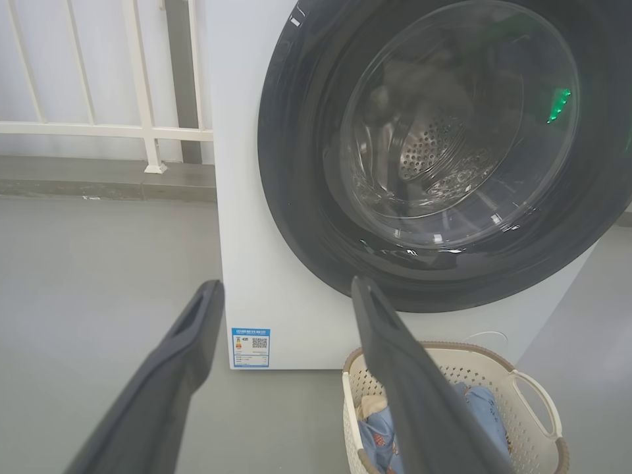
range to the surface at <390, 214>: 19.0 inches
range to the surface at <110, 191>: 40.8 inches
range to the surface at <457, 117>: 16.5 inches
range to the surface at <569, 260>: 18.1 inches
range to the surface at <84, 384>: 21.7 inches
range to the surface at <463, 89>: 15.5 inches
